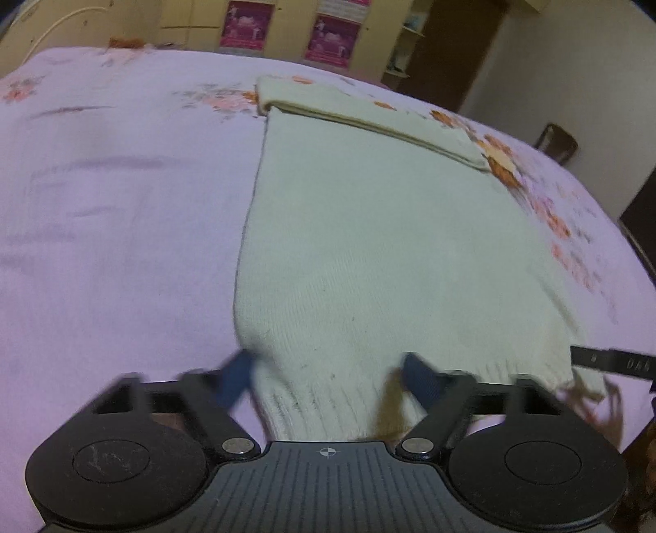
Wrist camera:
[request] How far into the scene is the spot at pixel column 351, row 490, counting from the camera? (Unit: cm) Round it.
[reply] 5
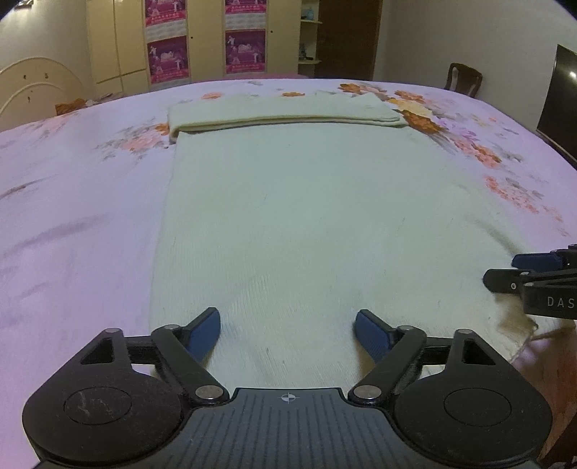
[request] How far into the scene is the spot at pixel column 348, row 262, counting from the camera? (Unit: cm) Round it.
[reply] 19
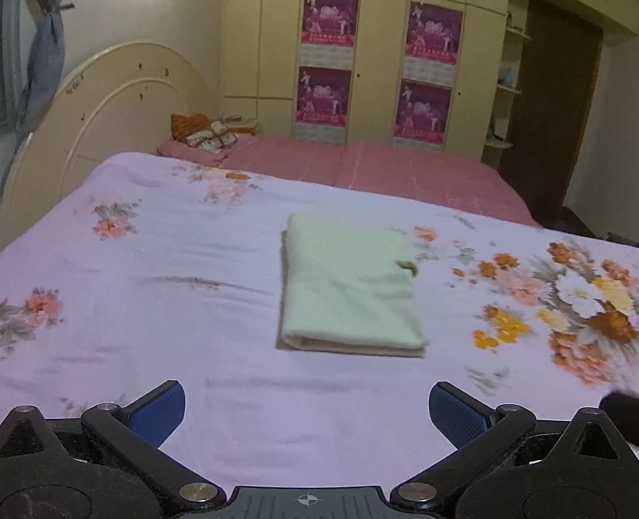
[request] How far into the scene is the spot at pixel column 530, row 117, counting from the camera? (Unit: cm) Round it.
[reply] 287
